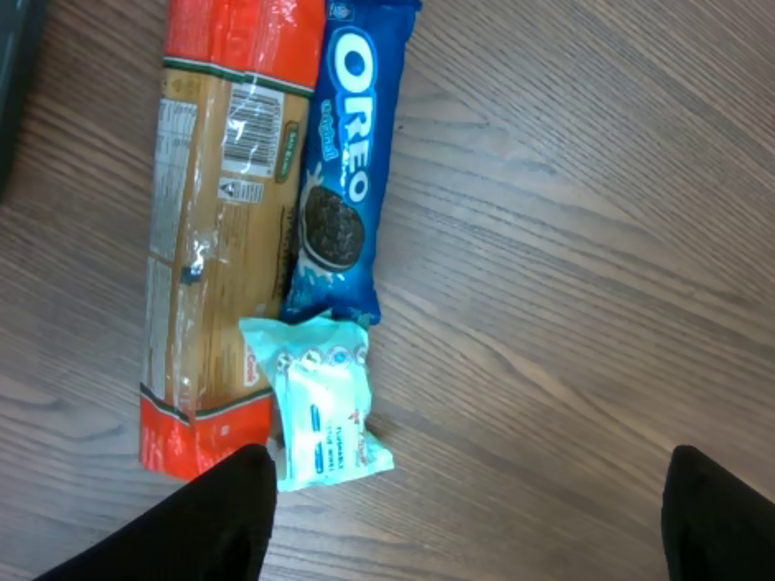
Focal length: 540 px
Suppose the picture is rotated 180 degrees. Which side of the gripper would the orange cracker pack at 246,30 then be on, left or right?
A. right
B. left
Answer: A
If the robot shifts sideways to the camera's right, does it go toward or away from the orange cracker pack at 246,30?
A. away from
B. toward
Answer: A
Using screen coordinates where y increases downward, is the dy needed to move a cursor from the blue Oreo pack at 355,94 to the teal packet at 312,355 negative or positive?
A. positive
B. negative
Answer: A
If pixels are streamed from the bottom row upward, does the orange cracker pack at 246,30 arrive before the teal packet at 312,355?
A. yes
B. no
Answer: B
